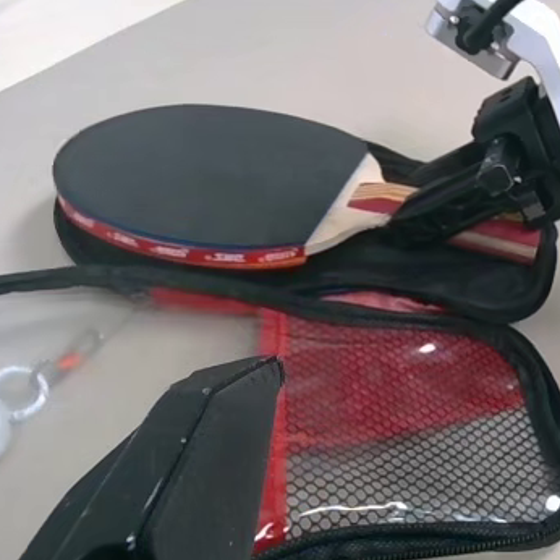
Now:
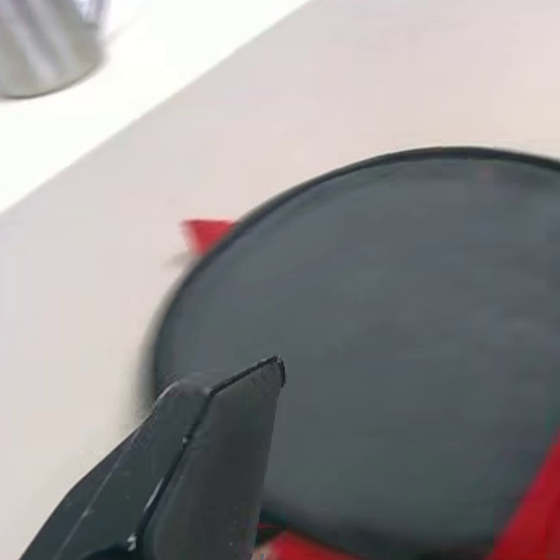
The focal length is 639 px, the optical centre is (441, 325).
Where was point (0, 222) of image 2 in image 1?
out of view
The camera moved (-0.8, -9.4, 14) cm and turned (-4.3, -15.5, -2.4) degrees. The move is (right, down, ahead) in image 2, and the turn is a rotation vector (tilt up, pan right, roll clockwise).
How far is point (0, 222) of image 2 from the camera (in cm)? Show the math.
In image 1: out of view, so can't triangulate
Depth by eye ~ 33.3 cm
